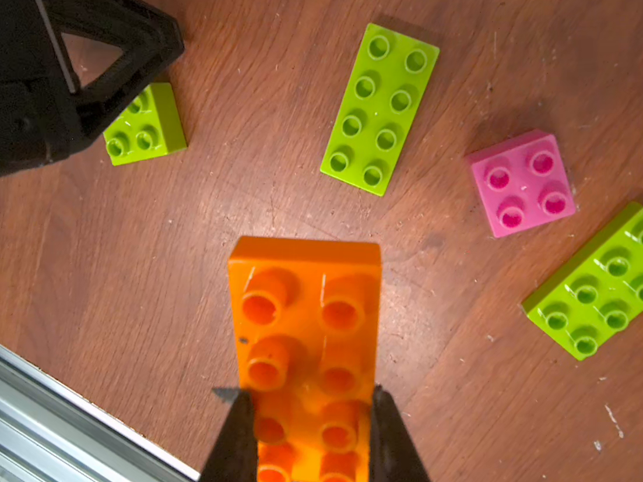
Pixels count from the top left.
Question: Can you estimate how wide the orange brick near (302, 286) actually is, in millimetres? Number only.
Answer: 31

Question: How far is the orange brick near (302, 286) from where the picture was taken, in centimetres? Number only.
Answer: 8.4

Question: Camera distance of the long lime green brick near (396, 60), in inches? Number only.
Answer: 6.4

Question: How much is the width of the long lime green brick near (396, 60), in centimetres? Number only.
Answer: 3.1

